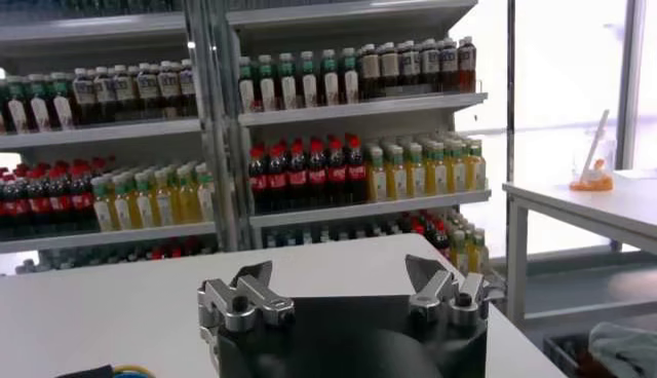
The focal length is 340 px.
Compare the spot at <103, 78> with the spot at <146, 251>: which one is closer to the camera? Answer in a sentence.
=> The nearer one is the spot at <103, 78>.
